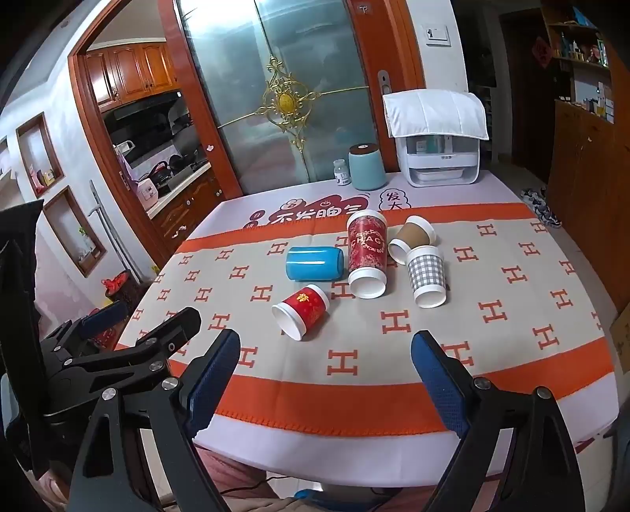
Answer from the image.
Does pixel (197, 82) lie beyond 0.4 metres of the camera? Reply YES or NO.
YES
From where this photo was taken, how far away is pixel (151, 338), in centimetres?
10.6
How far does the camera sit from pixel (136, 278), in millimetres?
1390
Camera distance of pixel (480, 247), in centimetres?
45.0
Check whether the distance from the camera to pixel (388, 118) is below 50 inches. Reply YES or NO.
YES
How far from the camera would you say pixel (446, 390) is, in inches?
3.1
